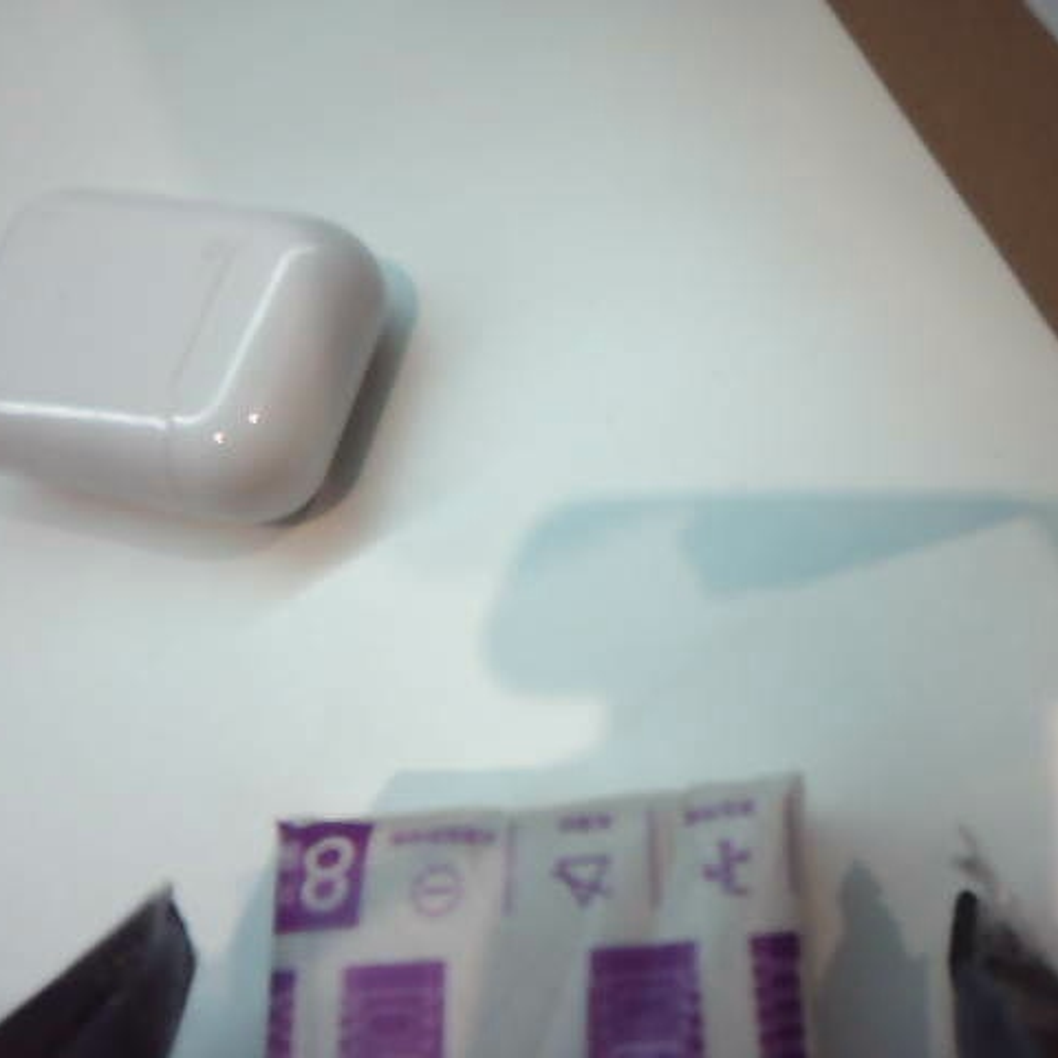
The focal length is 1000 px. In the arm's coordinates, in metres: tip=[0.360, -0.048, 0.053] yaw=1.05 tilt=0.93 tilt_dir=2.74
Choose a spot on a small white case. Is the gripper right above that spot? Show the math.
Small white case: at (157, 353)
Spot straight below the gripper: (562, 932)
Offset right in the picture ~ -0.054 m
Offset up in the picture ~ 0.066 m
Picture right, in the arm's axes = (cos(yaw), sin(yaw)) = (cos(1.05), sin(1.05)) = (0.498, 0.867)
Picture up, in the arm's axes = (-sin(yaw), cos(yaw)) = (-0.867, 0.498)
Move = offset right * picture right + offset up * picture up = -0.054 * (0.498, 0.867) + 0.066 * (-0.867, 0.498) = (-0.084, -0.014) m
Target = tip + move = (0.360, -0.048) + (-0.084, -0.014) = (0.276, -0.062) m
Length of the move = sqrt((-0.084)**2 + (-0.014)**2) = 0.085 m
Lined up (within 0.02 m)? 0.085 >= 0.02, so no
